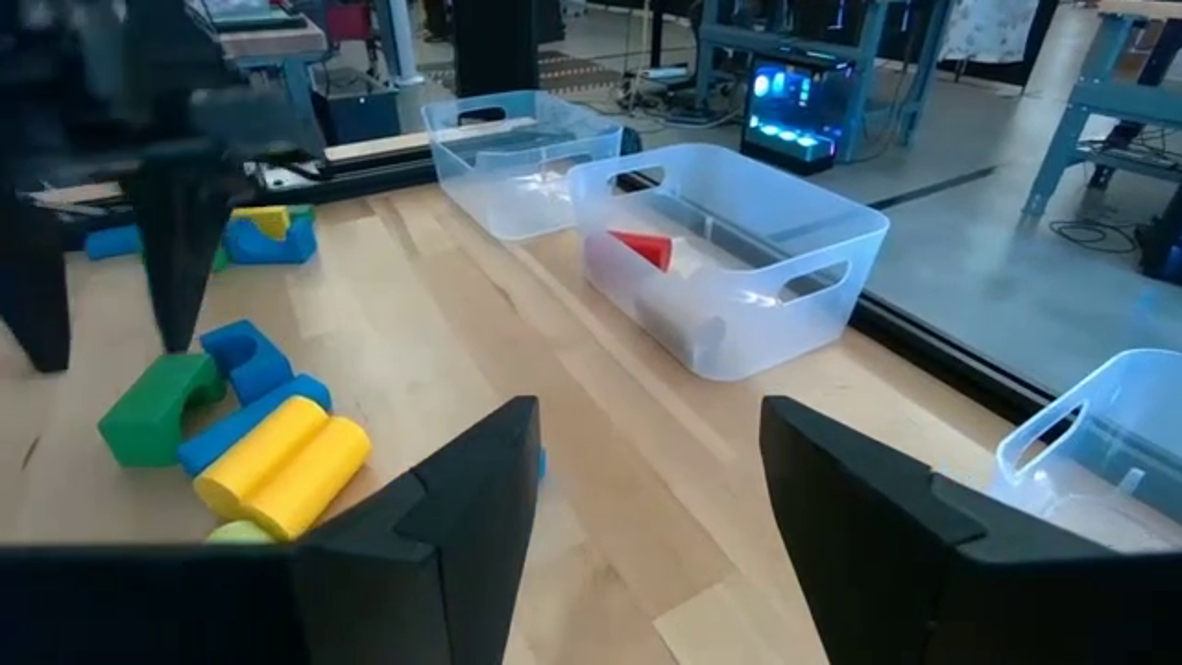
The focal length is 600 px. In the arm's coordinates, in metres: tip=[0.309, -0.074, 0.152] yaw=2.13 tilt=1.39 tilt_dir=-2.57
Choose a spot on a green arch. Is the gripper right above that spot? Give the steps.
Green arch: at (161, 401)
Going straight down, the gripper lands: below the image
Offset right in the image: about -0.243 m
Offset up in the image: about 0.165 m
Image right, in the arm's axes = (cos(yaw), sin(yaw)) = (cos(2.13), sin(2.13)) = (-0.531, 0.848)
Image up, in the arm's axes = (-sin(yaw), cos(yaw)) = (-0.848, -0.531)
Move = offset right * image right + offset up * image up = -0.243 * (-0.531, 0.848) + 0.165 * (-0.848, -0.531) = (-0.011, -0.294) m
Target = tip + move = (0.309, -0.074) + (-0.011, -0.294) = (0.298, -0.368) m
Distance to move = sqrt((-0.011)^2 + (-0.294)^2) = 0.294 m
Lined up (within 0.02 m)? 0.294 >= 0.02, so no
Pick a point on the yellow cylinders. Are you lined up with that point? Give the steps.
Yellow cylinders: at (283, 459)
Going straight down, the gripper lands: below the image
Offset right in the image: about -0.163 m
Offset up in the image: about 0.129 m
Image right, in the arm's axes = (cos(yaw), sin(yaw)) = (cos(2.13), sin(2.13)) = (-0.531, 0.848)
Image up, in the arm's axes = (-sin(yaw), cos(yaw)) = (-0.848, -0.531)
Move = offset right * image right + offset up * image up = -0.163 * (-0.531, 0.848) + 0.129 * (-0.848, -0.531) = (-0.023, -0.207) m
Target = tip + move = (0.309, -0.074) + (-0.023, -0.207) = (0.286, -0.281) m
Distance to move = sqrt((-0.023)^2 + (-0.207)^2) = 0.208 m
Lined up (within 0.02 m)? 0.208 >= 0.02, so no
